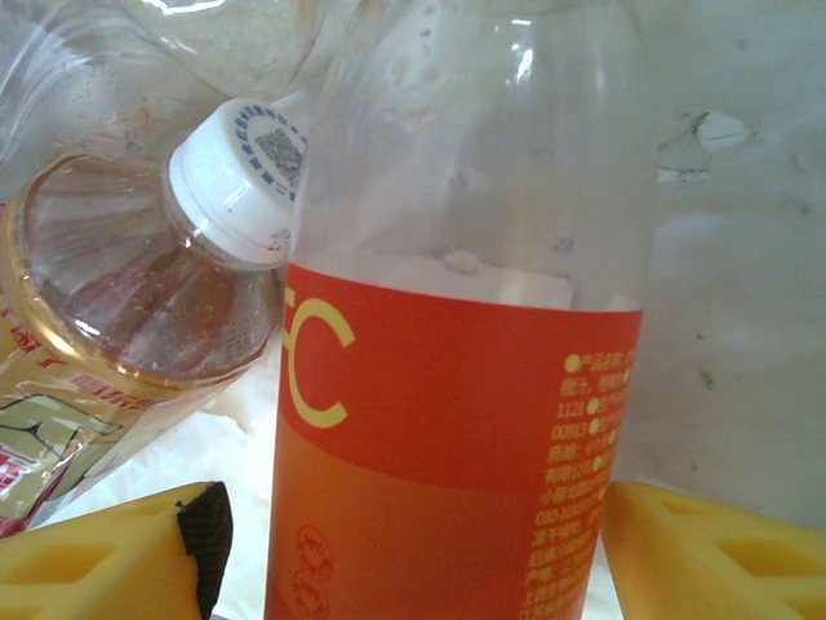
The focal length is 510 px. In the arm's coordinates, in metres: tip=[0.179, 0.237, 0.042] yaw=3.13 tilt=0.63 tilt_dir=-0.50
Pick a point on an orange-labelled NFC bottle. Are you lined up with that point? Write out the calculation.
Orange-labelled NFC bottle: pixel (452, 426)
Going straight down, the gripper lands at: (416, 507)
Error right in the image ~ 0.019 m
Error up in the image ~ 0.028 m
Image right, in the arm's axes = (cos(yaw), sin(yaw)) = (cos(3.13), sin(3.13)) = (-1.000, 0.012)
Image up, in the arm's axes = (-sin(yaw), cos(yaw)) = (-0.012, -1.000)
Move = error right * image right + error up * image up = 0.019 * (-1.000, 0.012) + 0.028 * (-0.012, -1.000) = (-0.019, -0.028) m
Goal = tip + move = (0.179, 0.237) + (-0.019, -0.028) = (0.160, 0.209) m
Distance to move = sqrt((-0.019)**2 + (-0.028)**2) = 0.034 m
Lined up (within 0.02 m)? 0.034 >= 0.02, so no
